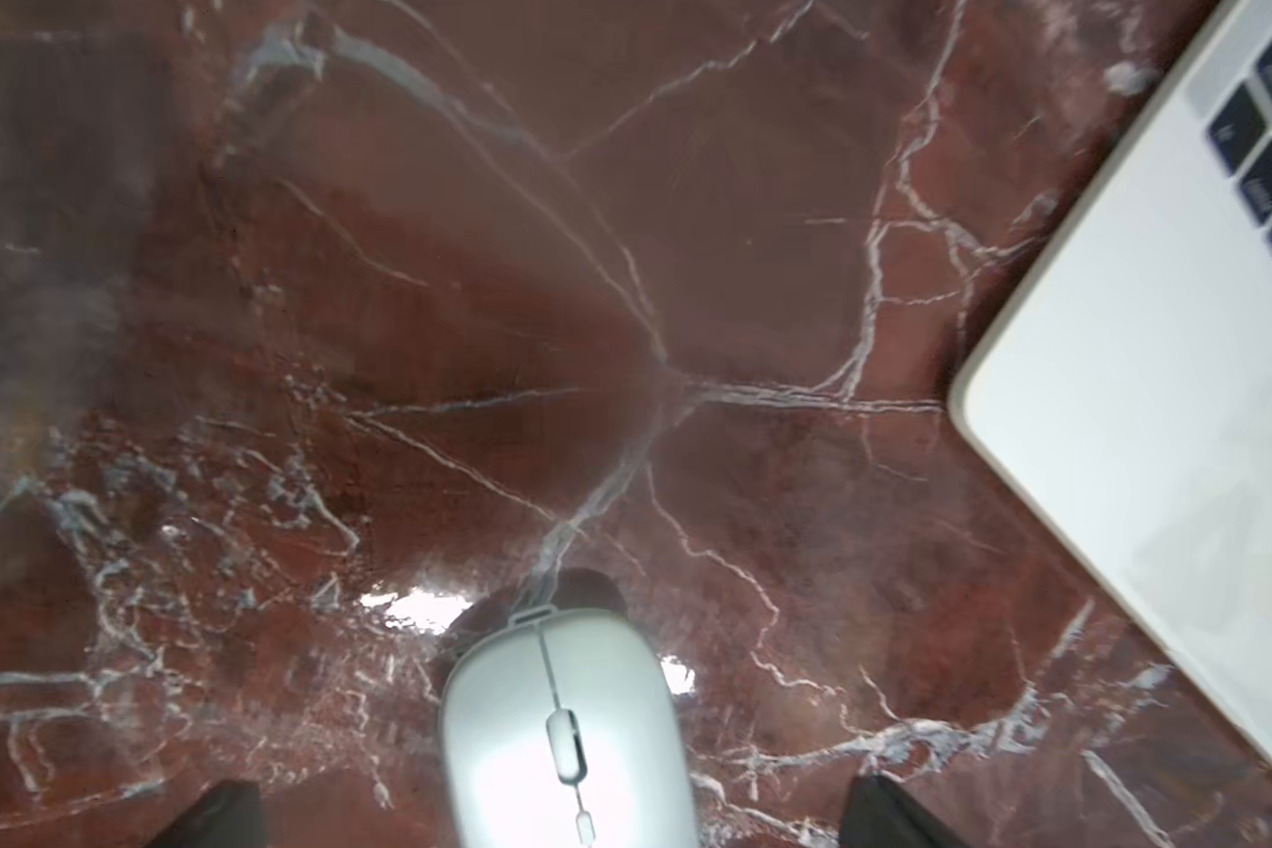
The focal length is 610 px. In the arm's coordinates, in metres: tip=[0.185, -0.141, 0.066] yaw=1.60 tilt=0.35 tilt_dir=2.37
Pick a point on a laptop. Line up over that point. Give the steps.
Laptop: at (1189, 388)
Spot straight below the gripper: (499, 647)
Gap right in the picture ≈ 0.199 m
Gap up in the picture ≈ 0.048 m
Picture right, in the arm's axes = (cos(yaw), sin(yaw)) = (cos(1.60), sin(1.60)) = (-0.029, 1.000)
Picture up, in the arm's axes = (-sin(yaw), cos(yaw)) = (-1.000, -0.029)
Move = gap right · picture right + gap up · picture up = 0.199 · (-0.029, 1.000) + 0.048 · (-1.000, -0.029) = (-0.054, 0.198) m
New position = tip + move = (0.185, -0.141) + (-0.054, 0.198) = (0.131, 0.057) m
Distance to move = √((-0.054)² + 0.198²) = 0.205 m
Lined up to begin with (within 0.02 m)? 0.205 ≥ 0.02, so no
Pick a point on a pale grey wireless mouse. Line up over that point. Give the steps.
Pale grey wireless mouse: at (571, 793)
Spot straight below the gripper: (499, 647)
Gap right in the picture ≈ 0.014 m
Gap up in the picture ≈ -0.030 m
Picture right, in the arm's axes = (cos(yaw), sin(yaw)) = (cos(1.60), sin(1.60)) = (-0.029, 1.000)
Picture up, in the arm's axes = (-sin(yaw), cos(yaw)) = (-1.000, -0.029)
Move = gap right · picture right + gap up · picture up = 0.014 · (-0.029, 1.000) + (-0.030) · (-1.000, -0.029) = (0.030, 0.015) m
New position = tip + move = (0.185, -0.141) + (0.030, 0.015) = (0.215, -0.126) m
Distance to move = √(0.030² + 0.015²) = 0.034 m
Lined up to begin with (within 0.02 m)? 0.034 ≥ 0.02, so no
